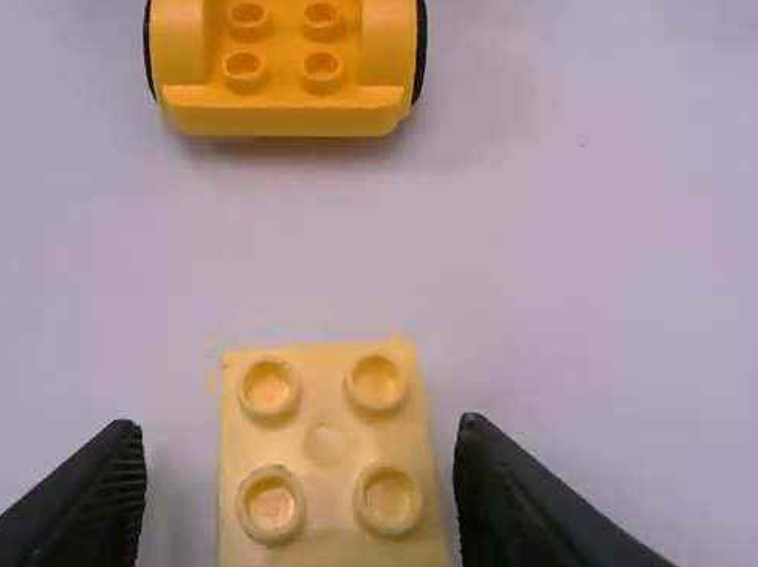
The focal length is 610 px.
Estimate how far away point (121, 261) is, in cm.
13.0
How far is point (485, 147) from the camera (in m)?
0.145
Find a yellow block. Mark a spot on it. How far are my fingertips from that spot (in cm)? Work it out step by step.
Where the fingertips would meet: pixel (297, 451), depth ~ 9.5 cm
Yellow block: pixel (327, 470), depth ~ 8.6 cm
Forward = object depth - fingertip depth = 8.6 - 9.5 = -0.9 cm
Right of the fingertips ~ 0.4 cm
Down from the fingertips ~ -0.1 cm
Total distance = sqrt(forward**2 + right**2 + down**2) = sqrt((-0.9)**2 + 0.4**2 + (-0.1)**2) = 1.0 cm
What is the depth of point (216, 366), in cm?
11.7
